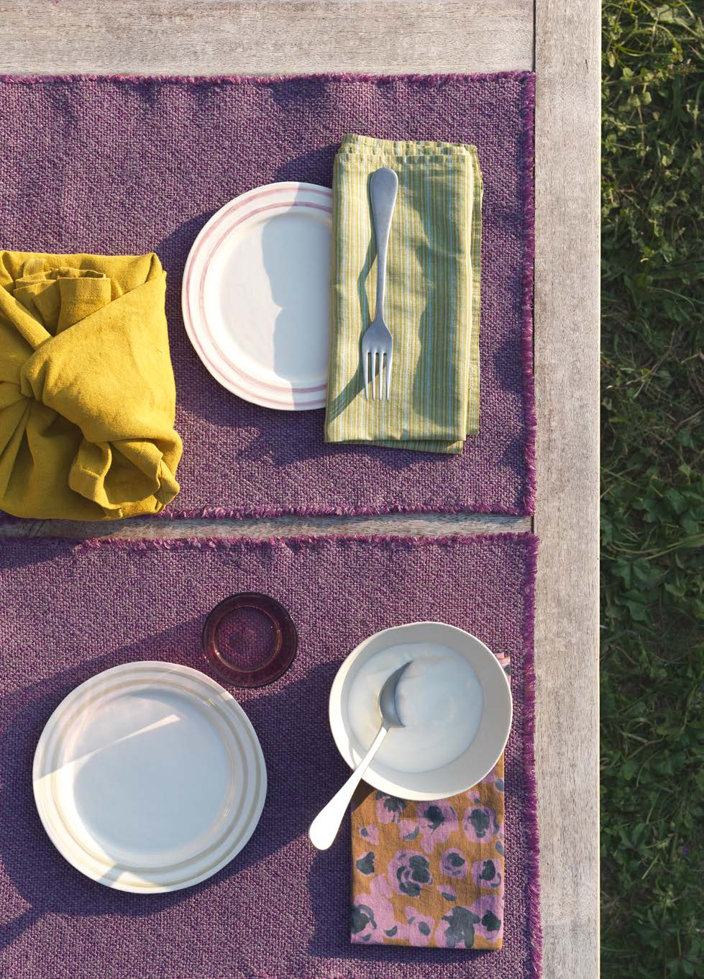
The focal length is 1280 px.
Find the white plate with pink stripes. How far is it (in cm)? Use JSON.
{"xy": [264, 296], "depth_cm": 108.8}
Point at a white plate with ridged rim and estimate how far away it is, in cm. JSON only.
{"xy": [150, 776], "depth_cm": 106.3}
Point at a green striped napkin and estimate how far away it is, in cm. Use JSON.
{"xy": [410, 297], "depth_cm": 107.9}
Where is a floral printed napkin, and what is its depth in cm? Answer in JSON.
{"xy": [431, 868], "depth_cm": 105.2}
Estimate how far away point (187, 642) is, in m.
1.077
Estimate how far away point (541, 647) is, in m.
1.077
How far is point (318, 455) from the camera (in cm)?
108.8
